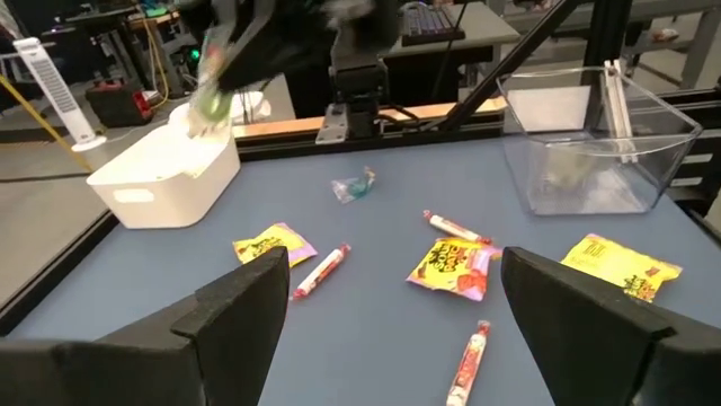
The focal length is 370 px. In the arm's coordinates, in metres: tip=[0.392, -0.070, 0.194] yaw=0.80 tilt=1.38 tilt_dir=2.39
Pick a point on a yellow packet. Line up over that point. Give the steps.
Yellow packet: at (599, 257)
Going straight down, the gripper lands: below the image
Offset right in the image ≈ 0.191 m
Offset up in the image ≈ 0.181 m
Image right, in the arm's axes = (cos(yaw), sin(yaw)) = (cos(0.80), sin(0.80)) = (0.697, 0.717)
Image up, in the arm's axes = (-sin(yaw), cos(yaw)) = (-0.717, 0.697)
Move = offset right · image right + offset up · image up = 0.191 · (0.697, 0.717) + 0.181 · (-0.717, 0.697) = (0.003, 0.263) m
New position = tip + move = (0.392, -0.070) + (0.003, 0.263) = (0.395, 0.193) m
Length of the move = √(0.003² + 0.263²) = 0.263 m
Lined up to begin with (within 0.02 m)? 0.263 ≥ 0.02, so no
